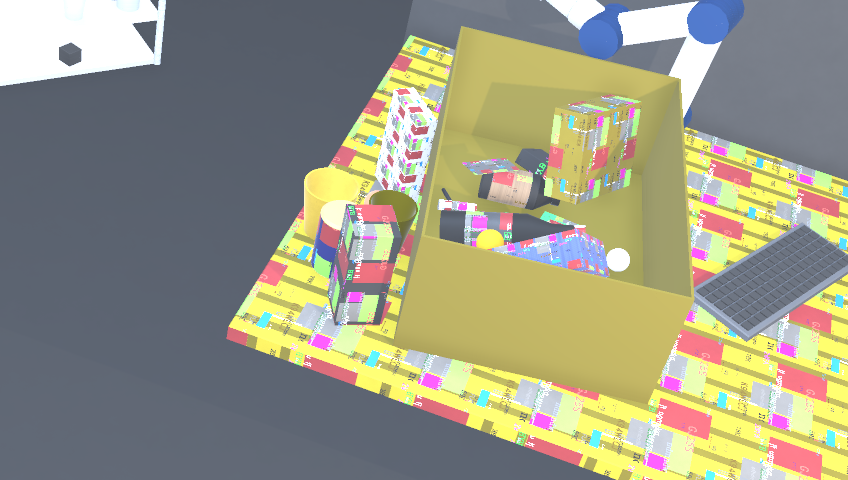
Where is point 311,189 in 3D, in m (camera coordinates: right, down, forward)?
(-0.183, -0.082, 2.189)

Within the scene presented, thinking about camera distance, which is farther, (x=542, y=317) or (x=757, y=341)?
(x=757, y=341)

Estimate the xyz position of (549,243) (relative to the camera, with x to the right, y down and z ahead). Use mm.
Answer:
(182, 5, 1956)

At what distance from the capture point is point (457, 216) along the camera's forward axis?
214.9 centimetres

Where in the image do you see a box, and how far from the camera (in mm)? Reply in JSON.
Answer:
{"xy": [363, 264], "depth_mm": 1977}

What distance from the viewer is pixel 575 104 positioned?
229.7cm

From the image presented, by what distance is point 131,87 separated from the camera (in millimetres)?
3877

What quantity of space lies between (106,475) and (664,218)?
1325mm

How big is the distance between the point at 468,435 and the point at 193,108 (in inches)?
53.25

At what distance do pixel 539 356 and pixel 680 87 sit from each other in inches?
24.51

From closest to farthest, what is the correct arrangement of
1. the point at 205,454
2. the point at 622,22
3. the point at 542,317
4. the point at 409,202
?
the point at 542,317
the point at 409,202
the point at 622,22
the point at 205,454

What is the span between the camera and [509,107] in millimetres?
2459

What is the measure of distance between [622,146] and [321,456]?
1060 millimetres

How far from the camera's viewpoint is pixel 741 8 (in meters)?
2.355

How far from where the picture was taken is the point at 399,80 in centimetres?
260.3

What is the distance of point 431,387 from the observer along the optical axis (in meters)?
1.992

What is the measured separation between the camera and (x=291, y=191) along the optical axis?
3.663 m

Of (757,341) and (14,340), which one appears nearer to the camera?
(757,341)
